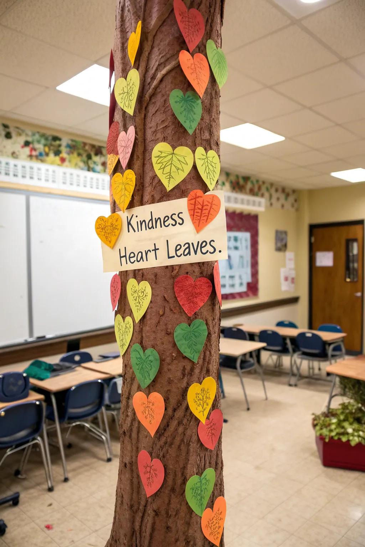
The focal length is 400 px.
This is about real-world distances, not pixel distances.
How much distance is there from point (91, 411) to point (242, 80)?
2803 millimetres

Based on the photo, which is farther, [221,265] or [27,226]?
[221,265]

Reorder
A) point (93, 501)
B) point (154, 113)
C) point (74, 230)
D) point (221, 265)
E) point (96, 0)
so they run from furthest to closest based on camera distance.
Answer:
point (221, 265) → point (74, 230) → point (93, 501) → point (96, 0) → point (154, 113)

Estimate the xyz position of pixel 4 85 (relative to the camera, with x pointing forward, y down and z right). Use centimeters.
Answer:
(307, -143, -135)

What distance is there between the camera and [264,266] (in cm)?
687

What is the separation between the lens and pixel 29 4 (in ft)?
6.92

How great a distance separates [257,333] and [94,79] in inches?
143

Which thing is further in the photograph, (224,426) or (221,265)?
(221,265)

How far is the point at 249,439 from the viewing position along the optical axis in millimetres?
3570

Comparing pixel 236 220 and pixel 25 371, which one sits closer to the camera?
pixel 25 371

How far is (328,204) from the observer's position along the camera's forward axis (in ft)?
24.0

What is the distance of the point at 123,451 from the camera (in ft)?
3.53

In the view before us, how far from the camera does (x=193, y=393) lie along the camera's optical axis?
3.22 feet

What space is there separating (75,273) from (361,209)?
16.6ft

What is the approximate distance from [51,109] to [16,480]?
3.02 metres

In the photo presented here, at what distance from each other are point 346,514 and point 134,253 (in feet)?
7.88

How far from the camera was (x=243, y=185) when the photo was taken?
6410 millimetres

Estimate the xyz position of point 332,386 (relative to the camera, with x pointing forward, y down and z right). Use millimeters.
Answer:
(3682, 1031, 1369)

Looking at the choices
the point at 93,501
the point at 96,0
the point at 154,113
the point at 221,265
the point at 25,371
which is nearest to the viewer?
the point at 154,113

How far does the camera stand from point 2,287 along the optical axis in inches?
146

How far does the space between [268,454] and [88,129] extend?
3473 mm

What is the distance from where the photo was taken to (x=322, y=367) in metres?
5.95

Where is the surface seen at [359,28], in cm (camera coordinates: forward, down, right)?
(236, -143, 103)
